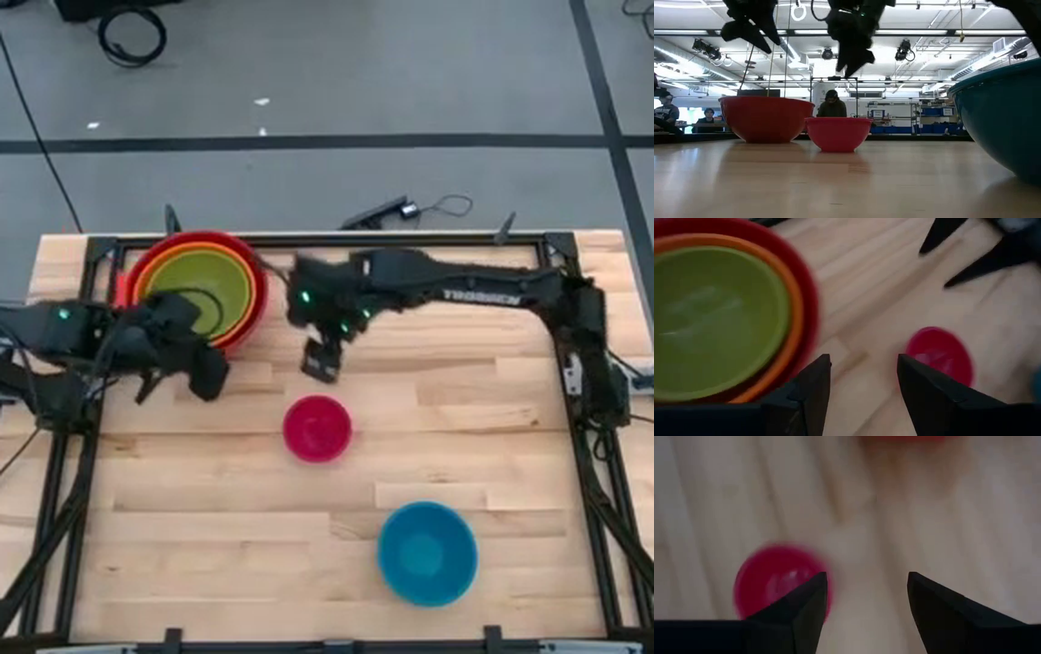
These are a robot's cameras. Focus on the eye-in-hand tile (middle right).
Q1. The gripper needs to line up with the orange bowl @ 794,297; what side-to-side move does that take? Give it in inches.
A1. 3.2 in left.

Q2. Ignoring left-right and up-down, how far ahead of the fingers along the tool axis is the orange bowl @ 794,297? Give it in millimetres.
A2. ~151 mm.

